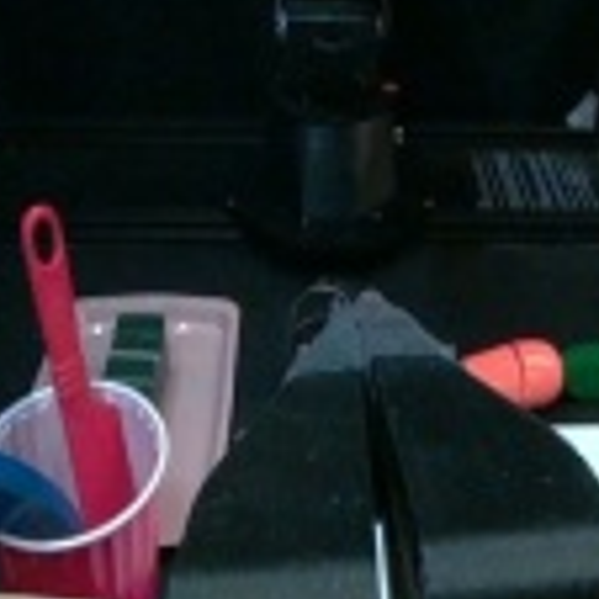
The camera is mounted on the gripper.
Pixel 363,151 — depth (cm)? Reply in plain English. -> From where the picture was taken, pixel 363,151 is about 77.8 centimetres away.
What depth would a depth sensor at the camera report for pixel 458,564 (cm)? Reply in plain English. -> Pixel 458,564 has a depth from the camera of 7.9 centimetres.
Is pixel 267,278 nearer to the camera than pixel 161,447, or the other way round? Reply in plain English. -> Of pixel 161,447 and pixel 267,278, nearest the camera position is pixel 161,447.
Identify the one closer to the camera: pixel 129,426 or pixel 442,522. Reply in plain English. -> The nearer to the camera, of pixel 129,426 and pixel 442,522, is pixel 442,522.
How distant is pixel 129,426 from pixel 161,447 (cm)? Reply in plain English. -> As the crow flies, pixel 161,447 to pixel 129,426 is 3.8 centimetres.
